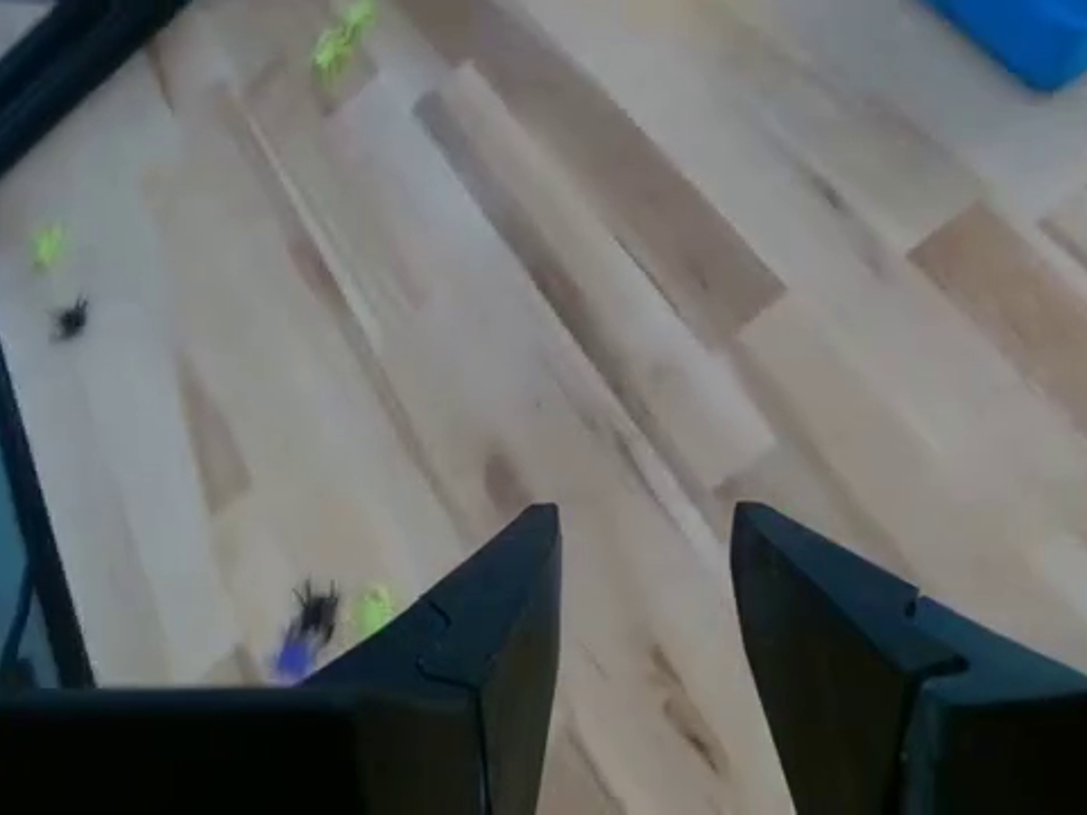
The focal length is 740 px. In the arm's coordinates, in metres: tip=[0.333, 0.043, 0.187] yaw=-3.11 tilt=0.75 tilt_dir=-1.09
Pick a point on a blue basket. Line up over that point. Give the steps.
Blue basket: pixel (1049, 37)
Where the gripper would land: (803, 598)
Offset right in the picture ≈ 0.108 m
Offset up in the picture ≈ 0.194 m
Picture right, in the arm's axes = (cos(yaw), sin(yaw)) = (cos(-3.11), sin(-3.11)) = (-1.000, -0.032)
Picture up, in the arm's axes = (-sin(yaw), cos(yaw)) = (0.032, -1.000)
Move = offset right * picture right + offset up * picture up = 0.108 * (-1.000, -0.032) + 0.194 * (0.032, -1.000) = (-0.102, -0.197) m
Target = tip + move = (0.333, 0.043) + (-0.102, -0.197) = (0.231, -0.154) m
Length of the move = sqrt((-0.102)^2 + (-0.197)^2) = 0.222 m
Already lined up (within 0.02 m)? 0.222 >= 0.02, so no
